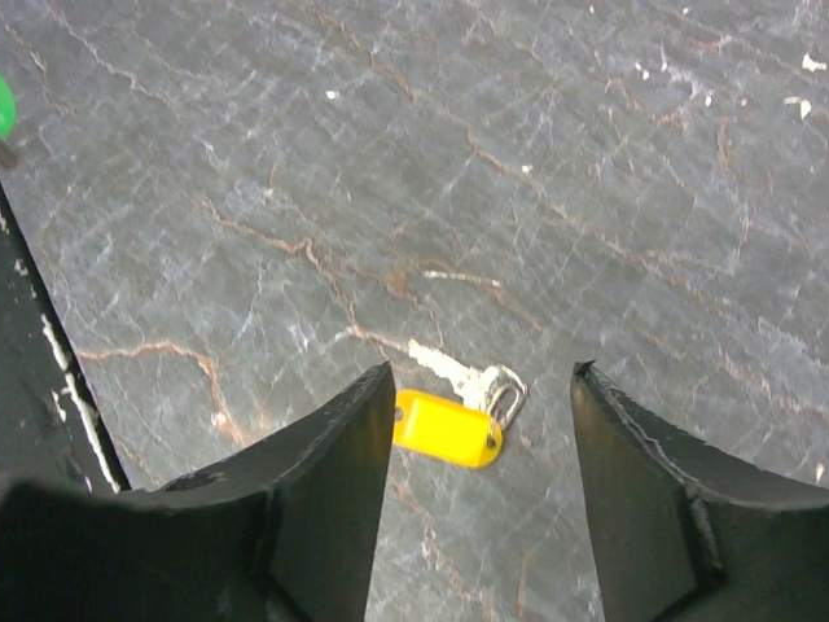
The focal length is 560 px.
What is the distance that the fingertips are from the yellow key at (450,426)? No need to be exact.

7 centimeters

